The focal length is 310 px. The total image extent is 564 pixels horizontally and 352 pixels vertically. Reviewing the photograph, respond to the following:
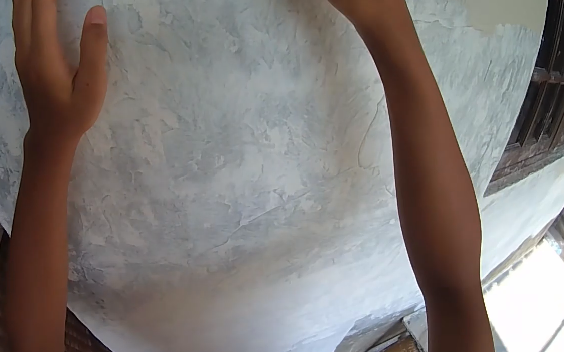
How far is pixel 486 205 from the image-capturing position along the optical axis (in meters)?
0.692

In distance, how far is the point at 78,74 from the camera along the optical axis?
6.46 inches

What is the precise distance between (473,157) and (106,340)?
0.824m

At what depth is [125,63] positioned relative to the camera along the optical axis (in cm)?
22.0

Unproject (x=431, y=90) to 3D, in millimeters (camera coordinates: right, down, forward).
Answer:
(109, -60, 198)

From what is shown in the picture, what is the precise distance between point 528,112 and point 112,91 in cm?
90.3

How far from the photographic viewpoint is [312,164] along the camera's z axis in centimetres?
36.8

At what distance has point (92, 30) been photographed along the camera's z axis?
0.156 metres

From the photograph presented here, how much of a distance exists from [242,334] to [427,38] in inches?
26.95

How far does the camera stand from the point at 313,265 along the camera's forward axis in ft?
1.741

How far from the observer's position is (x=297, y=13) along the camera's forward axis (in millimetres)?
247

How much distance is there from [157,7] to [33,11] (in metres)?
0.101

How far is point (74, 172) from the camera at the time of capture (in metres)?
0.262

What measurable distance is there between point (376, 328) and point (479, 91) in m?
0.995

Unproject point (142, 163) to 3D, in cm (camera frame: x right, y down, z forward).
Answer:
(-14.0, -1.1, 28.9)

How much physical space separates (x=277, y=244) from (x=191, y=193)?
0.171 metres

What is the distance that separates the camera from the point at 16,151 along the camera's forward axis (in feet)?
0.723

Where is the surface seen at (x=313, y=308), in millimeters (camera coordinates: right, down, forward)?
(80, 314, 682)
